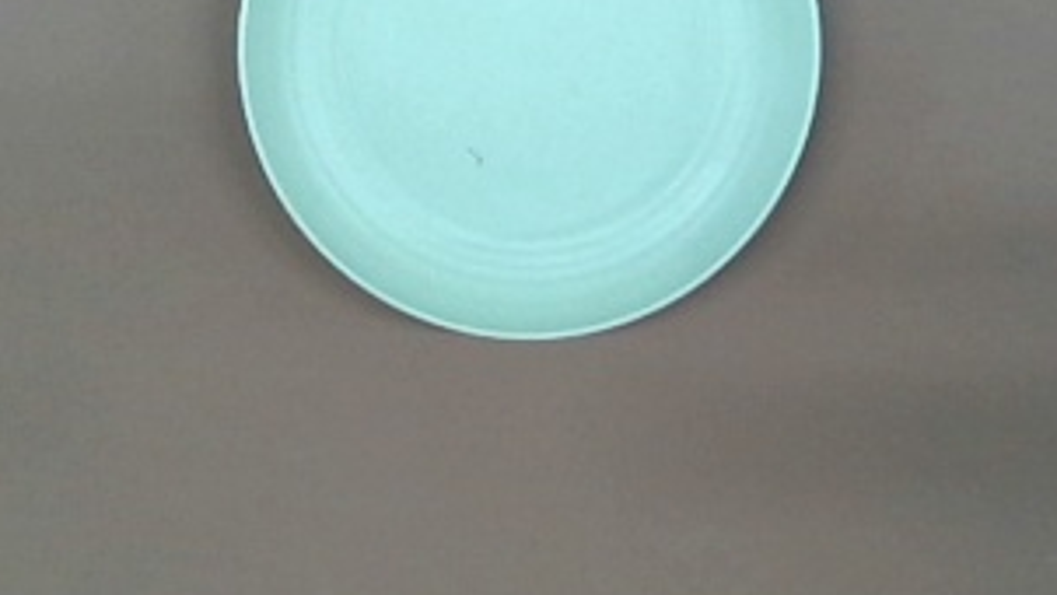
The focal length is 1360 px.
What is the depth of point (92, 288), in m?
0.57
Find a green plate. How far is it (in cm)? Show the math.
Location: (526, 36)
Endpoints: (239, 49), (817, 49)
Span in the image = 817 − 239 = 578 px
Real span ≈ 22.7 cm
Depth = focal length × real span / span in the image = 1360 × 22.7 / 578 = 53.4 cm
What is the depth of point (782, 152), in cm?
53.8
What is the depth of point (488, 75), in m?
0.55
